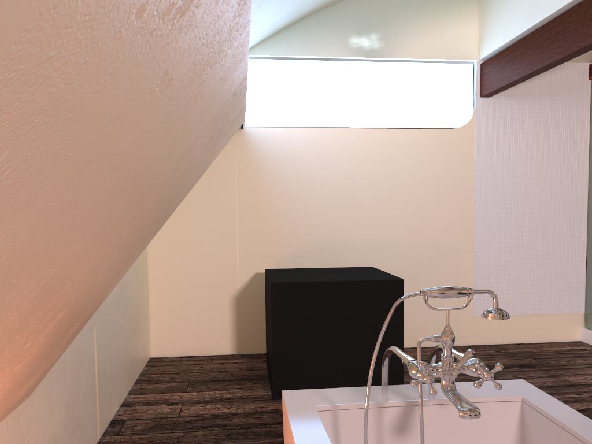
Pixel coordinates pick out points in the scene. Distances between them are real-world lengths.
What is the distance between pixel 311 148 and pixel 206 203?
1.00 m

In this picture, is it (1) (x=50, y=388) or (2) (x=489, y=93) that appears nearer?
(1) (x=50, y=388)

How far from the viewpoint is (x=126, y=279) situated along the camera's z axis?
11.4ft

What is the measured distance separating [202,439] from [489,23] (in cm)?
391

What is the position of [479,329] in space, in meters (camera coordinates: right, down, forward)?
(1.66, 0.78, 4.62)

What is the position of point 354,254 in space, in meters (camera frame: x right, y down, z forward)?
(0.50, 0.10, 4.43)

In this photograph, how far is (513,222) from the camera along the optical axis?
4.57 m

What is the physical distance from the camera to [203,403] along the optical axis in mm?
3293

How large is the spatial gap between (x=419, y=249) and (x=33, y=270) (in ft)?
13.1

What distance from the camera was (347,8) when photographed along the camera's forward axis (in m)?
4.37

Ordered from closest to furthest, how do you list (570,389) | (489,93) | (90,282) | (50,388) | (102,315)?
(90,282) < (50,388) < (102,315) < (570,389) < (489,93)

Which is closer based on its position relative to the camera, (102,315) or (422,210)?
(102,315)

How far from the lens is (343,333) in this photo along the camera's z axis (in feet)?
10.9

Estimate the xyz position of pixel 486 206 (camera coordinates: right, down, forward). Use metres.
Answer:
(1.68, -0.32, 4.53)

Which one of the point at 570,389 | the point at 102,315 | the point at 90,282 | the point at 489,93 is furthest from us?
the point at 489,93

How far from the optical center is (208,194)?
4.27m

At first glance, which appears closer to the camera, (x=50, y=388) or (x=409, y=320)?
(x=50, y=388)

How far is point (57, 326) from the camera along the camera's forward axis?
4.39ft

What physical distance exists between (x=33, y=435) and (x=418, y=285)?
335cm

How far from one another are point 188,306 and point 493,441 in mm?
3162

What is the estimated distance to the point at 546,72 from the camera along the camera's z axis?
14.9 feet

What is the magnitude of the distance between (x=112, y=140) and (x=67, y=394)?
1.96m

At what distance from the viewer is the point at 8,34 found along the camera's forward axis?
1.12ft
